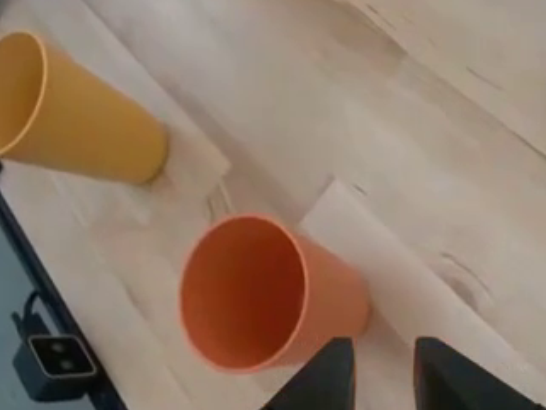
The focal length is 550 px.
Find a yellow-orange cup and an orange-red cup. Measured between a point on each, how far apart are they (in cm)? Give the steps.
Yellow-orange cup: at (50, 118), depth: about 34.7 cm
Orange-red cup: at (273, 295), depth: about 33.8 cm
Offset across the image: about 18.1 cm
Depth offset = 34.7 - 33.8 = 0.9 cm
Total distance = sqrt(offset across the image^2 + depth offset^2) = sqrt(18.1^2 + 0.9^2) = 18.1 cm
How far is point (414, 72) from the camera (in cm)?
36.1
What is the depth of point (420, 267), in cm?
33.9
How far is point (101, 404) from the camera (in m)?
0.436
